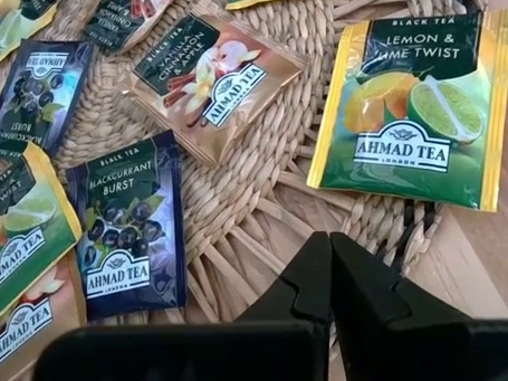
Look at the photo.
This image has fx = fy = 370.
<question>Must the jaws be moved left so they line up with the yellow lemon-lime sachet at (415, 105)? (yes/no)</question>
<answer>no</answer>
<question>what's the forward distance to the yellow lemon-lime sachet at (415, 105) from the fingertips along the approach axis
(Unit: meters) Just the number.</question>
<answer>0.037</answer>
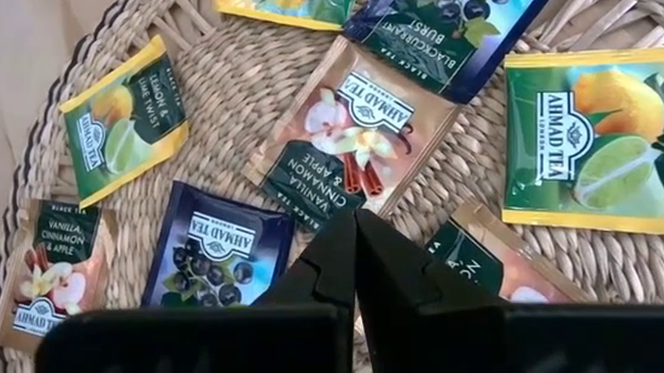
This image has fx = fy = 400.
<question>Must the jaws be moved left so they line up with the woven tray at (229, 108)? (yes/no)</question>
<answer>yes</answer>
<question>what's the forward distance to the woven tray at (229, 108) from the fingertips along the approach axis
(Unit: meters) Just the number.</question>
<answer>0.087</answer>
